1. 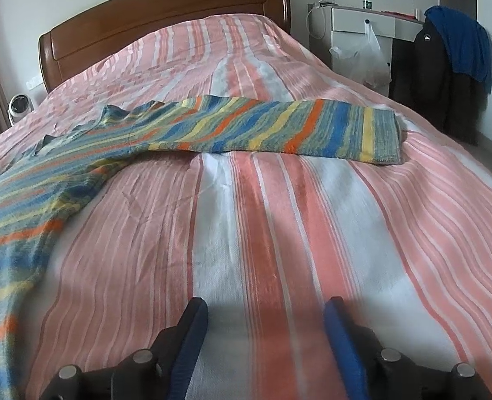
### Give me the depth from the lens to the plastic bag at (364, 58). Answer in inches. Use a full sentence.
In this image, the depth of the plastic bag at (364, 58) is roughly 48 inches.

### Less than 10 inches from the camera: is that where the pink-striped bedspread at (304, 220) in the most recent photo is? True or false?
true

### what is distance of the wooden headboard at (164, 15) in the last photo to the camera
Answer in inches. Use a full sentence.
The distance between the lens and the wooden headboard at (164, 15) in the last photo is 51 inches.

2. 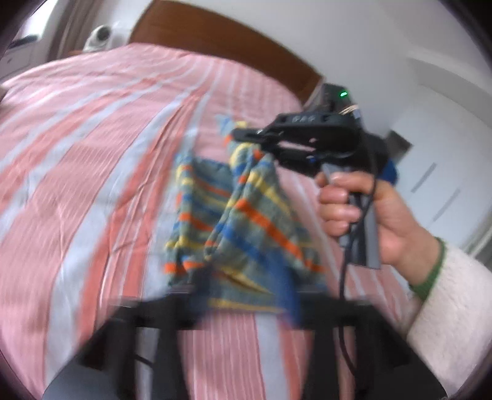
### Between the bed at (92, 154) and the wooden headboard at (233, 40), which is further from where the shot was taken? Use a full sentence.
Comparing the bed at (92, 154) and the wooden headboard at (233, 40), the more distant object is the wooden headboard.

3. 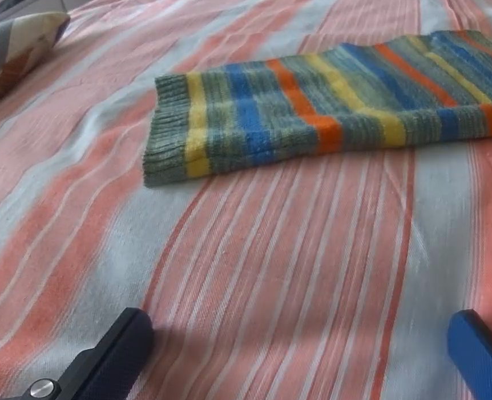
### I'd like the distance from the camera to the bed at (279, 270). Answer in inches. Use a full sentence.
The bed at (279, 270) appears at a camera distance of 4 inches.

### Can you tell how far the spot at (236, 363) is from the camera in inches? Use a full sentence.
Looking through the camera, the spot at (236, 363) is about 4 inches away.

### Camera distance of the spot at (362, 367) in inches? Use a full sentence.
Judging by eye, the spot at (362, 367) is 3 inches from the camera.

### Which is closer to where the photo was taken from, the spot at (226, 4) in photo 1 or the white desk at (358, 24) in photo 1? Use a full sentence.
Looking at the spot at (226, 4) in photo 1 and the white desk at (358, 24) in photo 1, the camera sits closer to the white desk at (358, 24) in photo 1.

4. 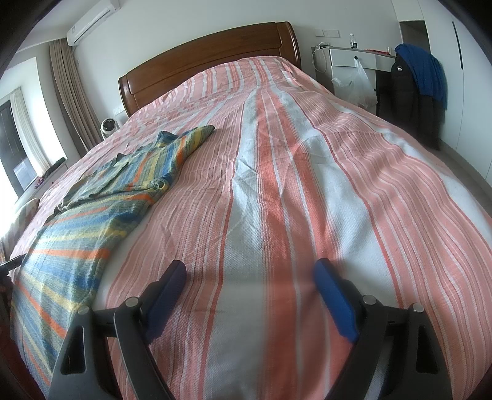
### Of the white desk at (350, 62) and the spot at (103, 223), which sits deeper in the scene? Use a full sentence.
Out of the white desk at (350, 62) and the spot at (103, 223), the one further from the camera is the white desk at (350, 62).

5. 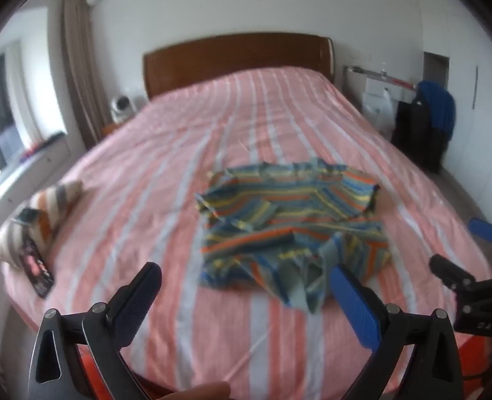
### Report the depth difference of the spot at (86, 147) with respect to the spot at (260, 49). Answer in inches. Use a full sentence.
From the camera, the spot at (86, 147) is more distant than the spot at (260, 49) by 11 inches.

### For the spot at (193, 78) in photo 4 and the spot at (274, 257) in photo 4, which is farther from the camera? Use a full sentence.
Of the spot at (193, 78) in photo 4 and the spot at (274, 257) in photo 4, the more distant from the viewpoint is the spot at (193, 78) in photo 4.

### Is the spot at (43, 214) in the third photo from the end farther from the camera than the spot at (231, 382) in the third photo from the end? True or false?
true

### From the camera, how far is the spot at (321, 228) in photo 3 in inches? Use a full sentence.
The camera sees the spot at (321, 228) in photo 3 at a depth of 5 inches.

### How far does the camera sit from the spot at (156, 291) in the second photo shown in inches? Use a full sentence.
From the lens, the spot at (156, 291) in the second photo shown is about 6 inches away.

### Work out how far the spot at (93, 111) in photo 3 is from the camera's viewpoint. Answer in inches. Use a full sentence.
From the lens, the spot at (93, 111) in photo 3 is about 9 inches away.

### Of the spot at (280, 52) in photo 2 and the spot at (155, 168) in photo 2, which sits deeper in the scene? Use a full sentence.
Between the spot at (280, 52) in photo 2 and the spot at (155, 168) in photo 2, the one lying at greater depth is the spot at (280, 52) in photo 2.

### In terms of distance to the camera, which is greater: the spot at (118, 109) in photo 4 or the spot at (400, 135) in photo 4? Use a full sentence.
Between the spot at (400, 135) in photo 4 and the spot at (118, 109) in photo 4, the one that lies farther from the camera is the spot at (118, 109) in photo 4.

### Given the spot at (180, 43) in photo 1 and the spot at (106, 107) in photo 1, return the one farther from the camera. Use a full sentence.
Given the spot at (180, 43) in photo 1 and the spot at (106, 107) in photo 1, the farther one from the lens is the spot at (180, 43) in photo 1.

